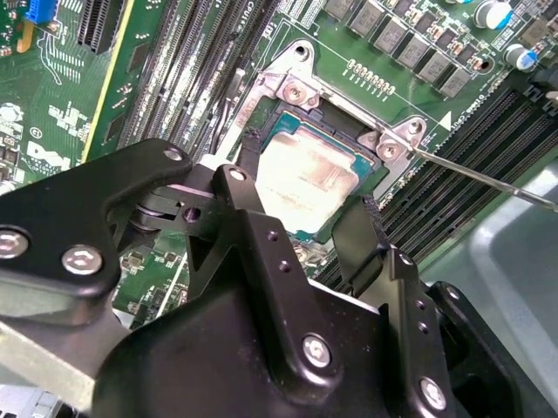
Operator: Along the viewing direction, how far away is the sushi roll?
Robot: The camera can't see the sushi roll from here.
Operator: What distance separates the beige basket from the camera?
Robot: No beige basket in view, so I can't say.
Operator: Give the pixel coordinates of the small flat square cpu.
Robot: (305, 178)
